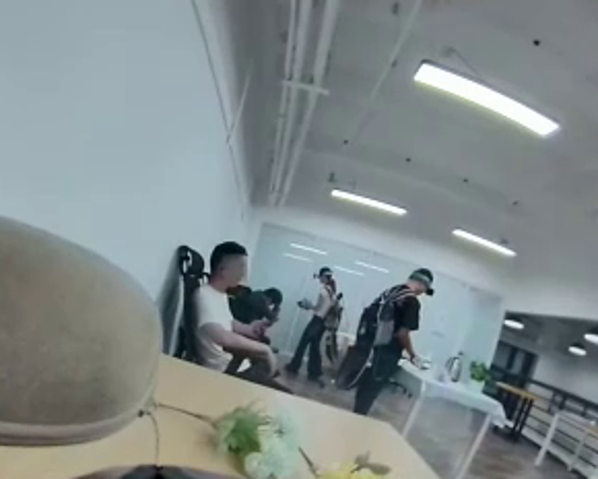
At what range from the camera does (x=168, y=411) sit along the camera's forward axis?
48.9cm

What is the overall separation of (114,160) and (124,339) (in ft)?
3.167

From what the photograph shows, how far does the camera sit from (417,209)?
559.3 cm

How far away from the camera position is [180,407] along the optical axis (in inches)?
20.72

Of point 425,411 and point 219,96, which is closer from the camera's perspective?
point 219,96

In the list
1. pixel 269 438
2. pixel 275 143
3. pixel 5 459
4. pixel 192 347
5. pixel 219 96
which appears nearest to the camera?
pixel 5 459

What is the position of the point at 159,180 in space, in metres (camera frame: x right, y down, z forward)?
(-0.576, -0.277, 1.280)

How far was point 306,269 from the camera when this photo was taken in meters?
5.305

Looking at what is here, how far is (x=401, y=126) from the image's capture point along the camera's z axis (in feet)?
14.301

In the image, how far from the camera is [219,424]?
45.4 cm

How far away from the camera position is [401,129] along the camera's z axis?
14.475 ft

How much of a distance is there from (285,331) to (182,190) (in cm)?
396.4

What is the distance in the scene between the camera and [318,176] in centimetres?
540.7

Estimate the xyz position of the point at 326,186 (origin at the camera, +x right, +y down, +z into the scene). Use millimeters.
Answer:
(459, -845, 5427)

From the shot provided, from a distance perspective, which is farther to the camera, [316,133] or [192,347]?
[316,133]

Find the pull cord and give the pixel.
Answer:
(157, 438)

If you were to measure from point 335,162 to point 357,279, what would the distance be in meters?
1.906

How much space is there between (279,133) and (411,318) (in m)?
2.248
